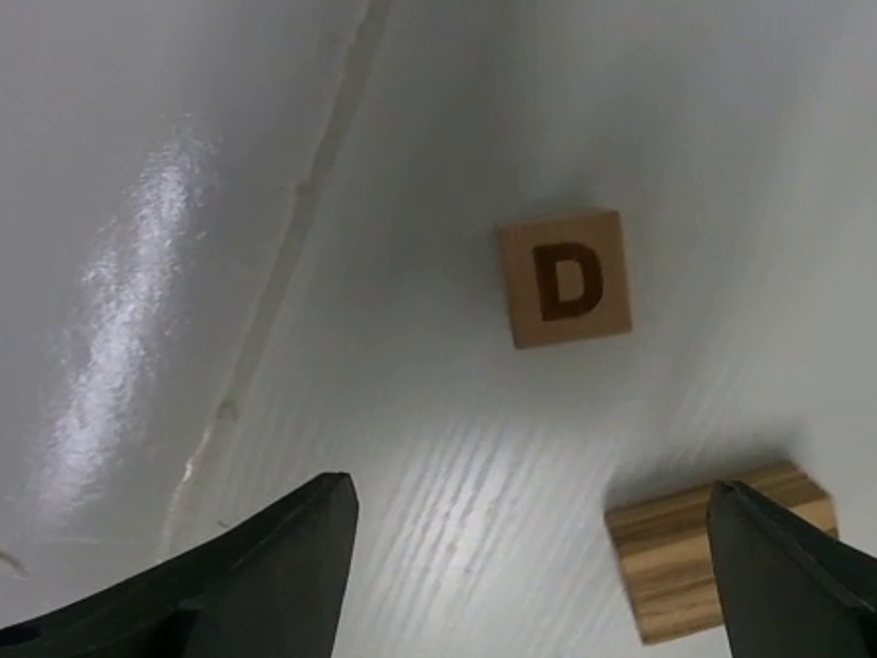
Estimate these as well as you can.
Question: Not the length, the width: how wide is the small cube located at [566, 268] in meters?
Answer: 0.029 m

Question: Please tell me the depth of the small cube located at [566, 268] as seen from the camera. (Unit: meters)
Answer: 0.186 m

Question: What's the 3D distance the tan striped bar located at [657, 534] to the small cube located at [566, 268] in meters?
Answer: 0.078 m

